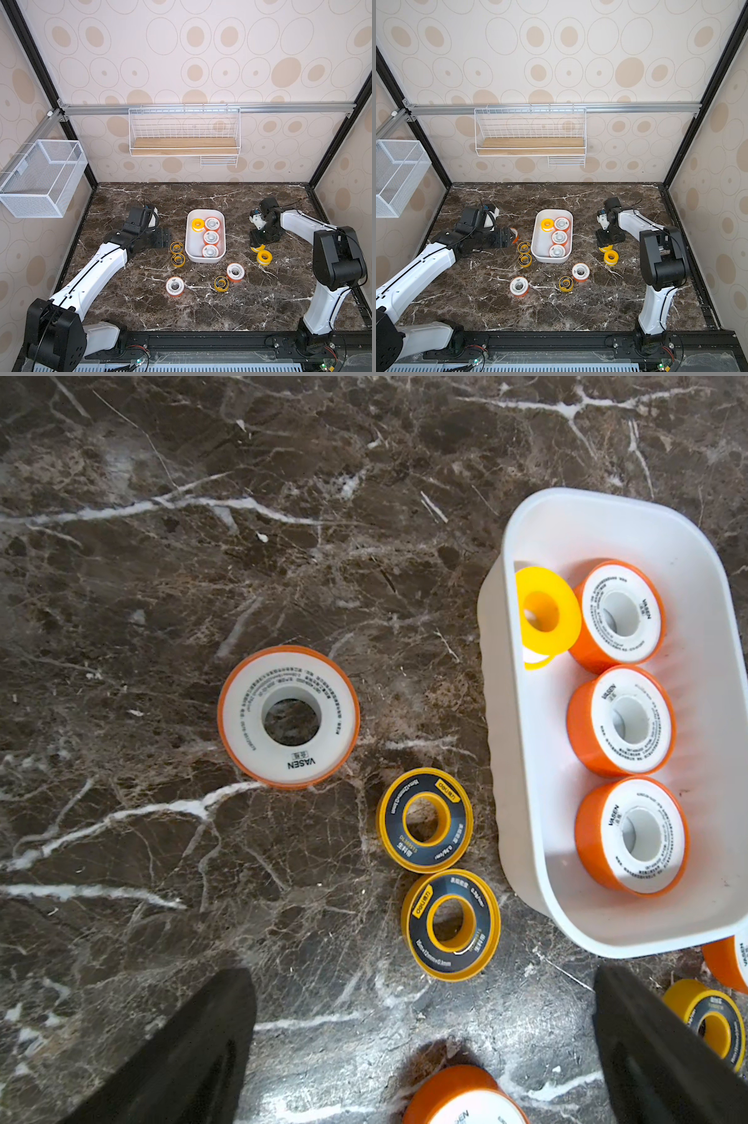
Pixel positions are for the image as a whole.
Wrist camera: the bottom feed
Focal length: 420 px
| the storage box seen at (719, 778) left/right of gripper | right |
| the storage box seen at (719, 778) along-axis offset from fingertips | 171 millimetres |
